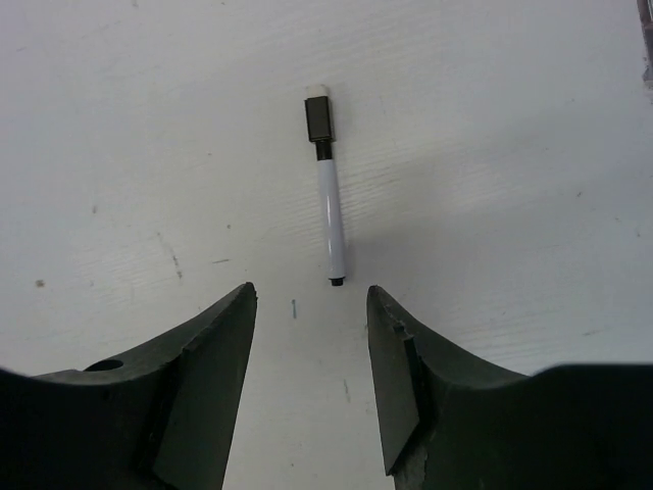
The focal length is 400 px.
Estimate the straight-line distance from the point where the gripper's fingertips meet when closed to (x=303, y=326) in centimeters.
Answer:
10.2

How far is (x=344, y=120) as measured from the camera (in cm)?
22.6

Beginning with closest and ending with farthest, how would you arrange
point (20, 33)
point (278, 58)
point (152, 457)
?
point (152, 457), point (278, 58), point (20, 33)

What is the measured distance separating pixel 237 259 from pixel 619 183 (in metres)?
0.215

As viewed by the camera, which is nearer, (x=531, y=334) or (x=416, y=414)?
(x=416, y=414)

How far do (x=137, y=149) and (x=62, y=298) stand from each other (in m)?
0.123

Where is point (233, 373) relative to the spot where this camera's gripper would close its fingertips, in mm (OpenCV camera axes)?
(-21, 20, -31)

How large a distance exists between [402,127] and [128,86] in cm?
17.5

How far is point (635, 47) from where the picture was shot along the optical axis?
7.58 inches

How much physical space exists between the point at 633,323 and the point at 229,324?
0.694ft

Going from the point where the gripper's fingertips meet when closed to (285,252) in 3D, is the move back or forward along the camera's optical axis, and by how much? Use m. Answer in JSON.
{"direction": "forward", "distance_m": 0.094}

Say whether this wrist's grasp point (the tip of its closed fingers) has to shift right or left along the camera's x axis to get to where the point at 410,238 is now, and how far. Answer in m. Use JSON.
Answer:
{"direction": "right", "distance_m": 0.054}

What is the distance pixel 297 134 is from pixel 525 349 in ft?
0.582

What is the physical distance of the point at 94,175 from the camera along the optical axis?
0.265 meters

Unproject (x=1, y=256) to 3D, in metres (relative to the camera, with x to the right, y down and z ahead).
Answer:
(-0.239, 0.004, 0.291)

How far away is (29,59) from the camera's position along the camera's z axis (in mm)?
265

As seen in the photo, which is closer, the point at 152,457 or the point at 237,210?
the point at 152,457

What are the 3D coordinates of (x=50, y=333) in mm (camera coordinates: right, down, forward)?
(-203, 60, 290)

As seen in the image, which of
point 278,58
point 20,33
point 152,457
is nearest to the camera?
point 152,457

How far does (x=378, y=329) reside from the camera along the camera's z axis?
122 mm

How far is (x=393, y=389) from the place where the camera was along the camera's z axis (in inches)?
3.79

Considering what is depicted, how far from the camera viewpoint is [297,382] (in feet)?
0.828

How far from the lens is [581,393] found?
34 millimetres

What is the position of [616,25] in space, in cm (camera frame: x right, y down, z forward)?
(14.1, -11.0, 19.3)

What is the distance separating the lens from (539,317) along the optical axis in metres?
0.217

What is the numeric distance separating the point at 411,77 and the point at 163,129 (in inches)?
6.06
